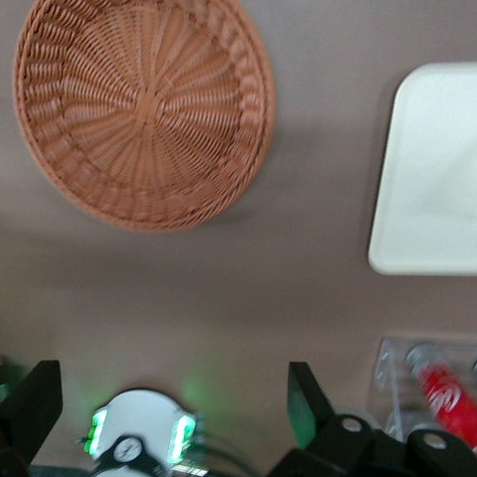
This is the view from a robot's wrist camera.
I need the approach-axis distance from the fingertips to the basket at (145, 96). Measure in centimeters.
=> About 33.3 centimeters.
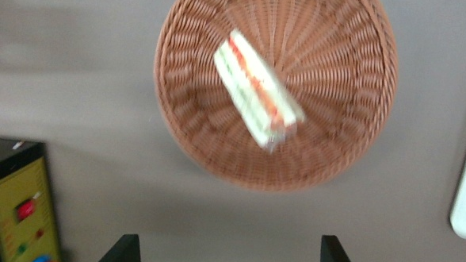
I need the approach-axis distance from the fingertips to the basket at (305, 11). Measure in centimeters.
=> About 25.4 centimeters.
